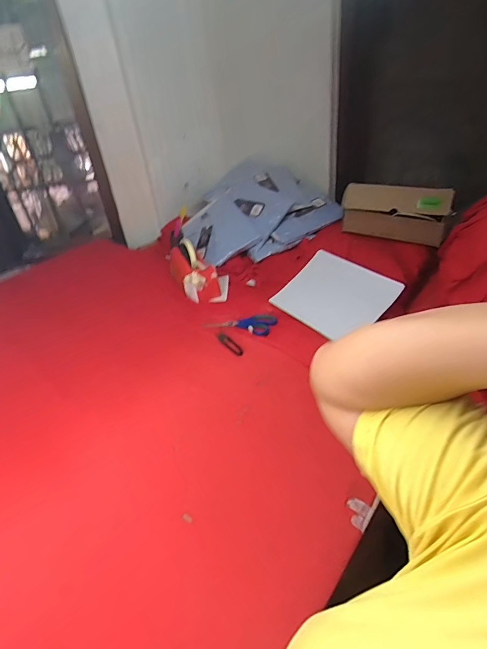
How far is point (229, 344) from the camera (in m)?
0.886
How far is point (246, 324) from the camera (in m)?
0.938
